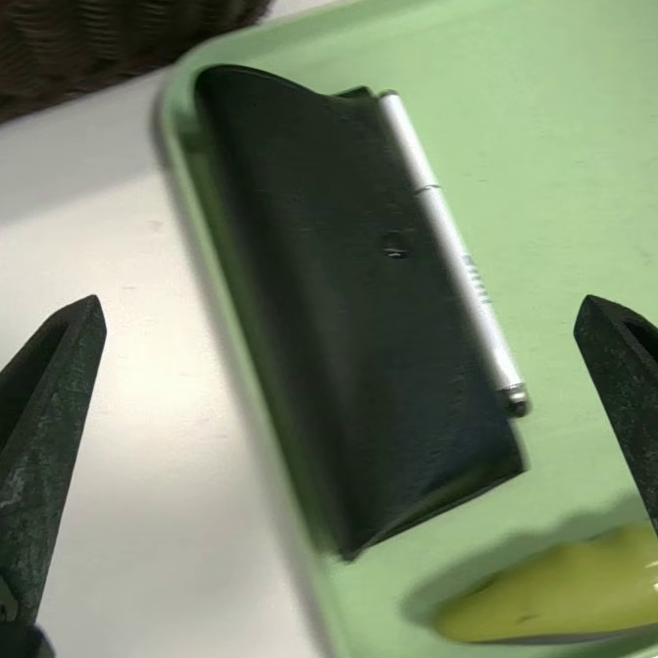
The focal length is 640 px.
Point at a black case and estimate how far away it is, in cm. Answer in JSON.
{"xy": [348, 307], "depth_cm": 20.1}
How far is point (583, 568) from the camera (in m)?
0.198
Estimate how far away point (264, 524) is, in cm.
22.2
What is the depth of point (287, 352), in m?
0.205
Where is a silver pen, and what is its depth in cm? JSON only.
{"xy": [456, 258], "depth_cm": 23.0}
